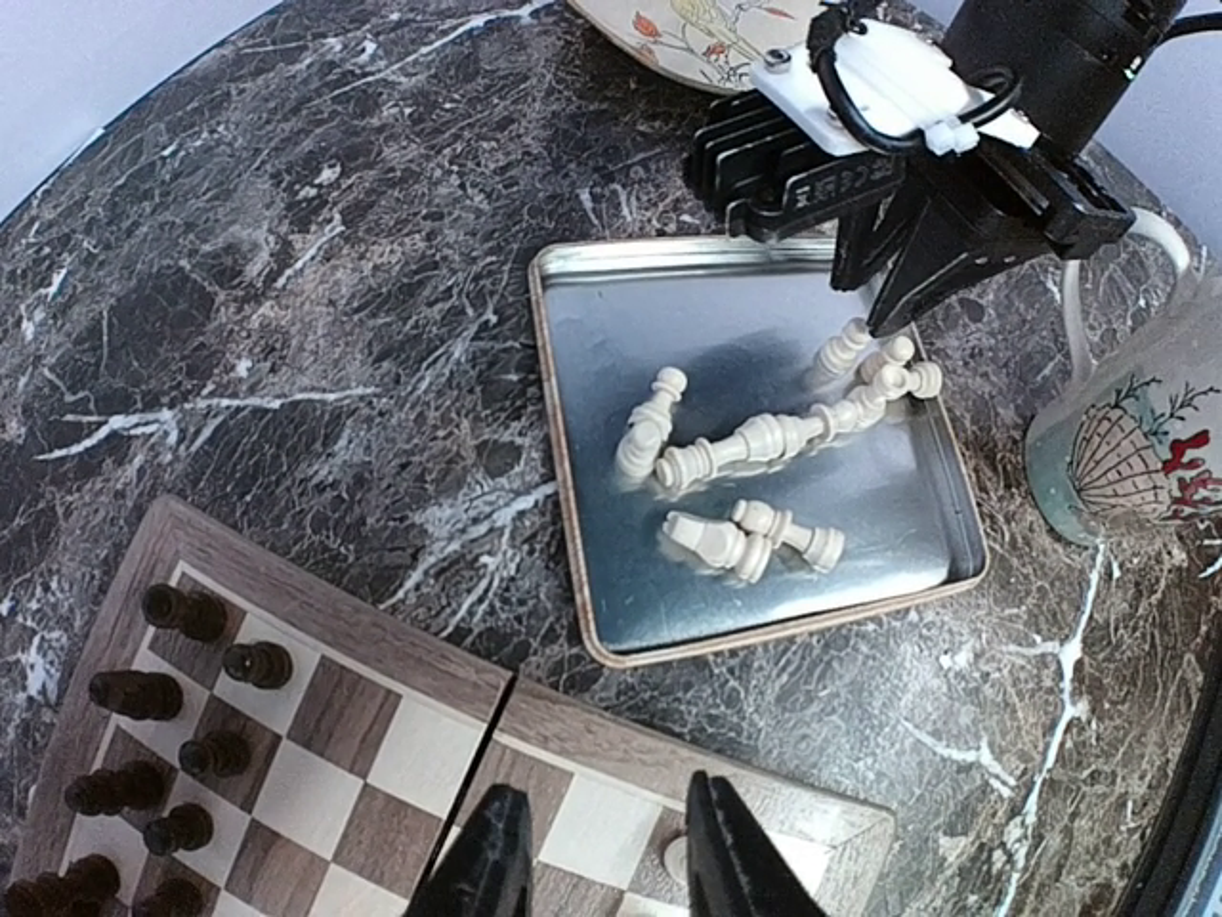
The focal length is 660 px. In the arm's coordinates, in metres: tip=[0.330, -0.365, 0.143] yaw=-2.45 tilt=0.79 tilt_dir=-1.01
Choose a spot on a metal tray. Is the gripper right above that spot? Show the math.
Metal tray: at (736, 314)
Where the gripper would land: (566, 757)
Gap right in the picture: about 0.076 m
Gap up in the picture: about 0.175 m
Picture right, in the arm's axes = (cos(yaw), sin(yaw)) = (cos(-2.45), sin(-2.45)) = (-0.770, -0.638)
Picture up, in the arm's axes = (-sin(yaw), cos(yaw)) = (0.638, -0.770)
Move = gap right * picture right + gap up * picture up = 0.076 * (-0.770, -0.638) + 0.175 * (0.638, -0.770) = (0.053, -0.183) m
New position = tip + move = (0.330, -0.365) + (0.053, -0.183) = (0.383, -0.548) m
Length of the move = sqrt(0.053^2 + (-0.183)^2) = 0.191 m
Lined up (within 0.02 m)? 0.191 >= 0.02, so no
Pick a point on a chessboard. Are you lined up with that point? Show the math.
Chessboard: at (388, 730)
Where the gripper would land: (566, 757)
Gap right in the picture: about -0.055 m
Gap up in the picture: about 0.007 m
Picture right, in the arm's axes = (cos(yaw), sin(yaw)) = (cos(-2.45), sin(-2.45)) = (-0.770, -0.638)
Picture up, in the arm's axes = (-sin(yaw), cos(yaw)) = (0.638, -0.770)
Move = gap right * picture right + gap up * picture up = -0.055 * (-0.770, -0.638) + 0.007 * (0.638, -0.770) = (0.047, 0.030) m
New position = tip + move = (0.330, -0.365) + (0.047, 0.030) = (0.377, -0.335) m
Length of the move = sqrt(0.047^2 + 0.030^2) = 0.056 m
Lined up (within 0.02 m)? 0.056 >= 0.02, so no
